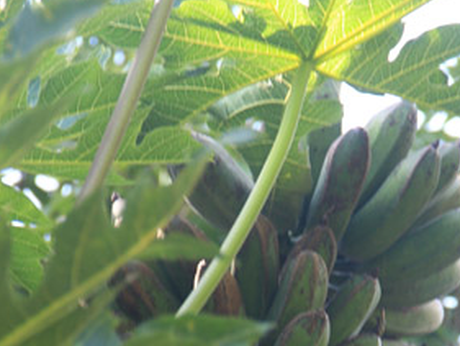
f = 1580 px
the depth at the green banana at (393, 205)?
1.44 m
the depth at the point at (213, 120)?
1.51 m
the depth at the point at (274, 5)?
1.41 m
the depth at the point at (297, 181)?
1.44 m
